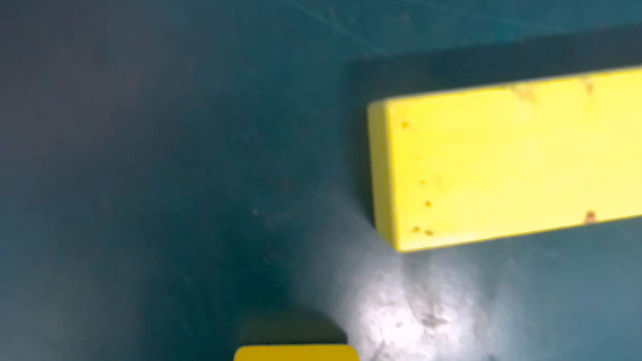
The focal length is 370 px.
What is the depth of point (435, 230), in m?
0.076
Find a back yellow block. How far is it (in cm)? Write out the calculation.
Position in the image: (533, 156)
Edges: (586, 75), (605, 220)
Size in the image = sqrt((605 - 586)^2 + (220 - 75)^2) = 146 px
Physical size: about 2.9 cm
Depth = focal length * physical size / size in the image = 370 * 2.9 / 146 = 7.3 cm
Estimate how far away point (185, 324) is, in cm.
9.0
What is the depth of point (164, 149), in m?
0.081
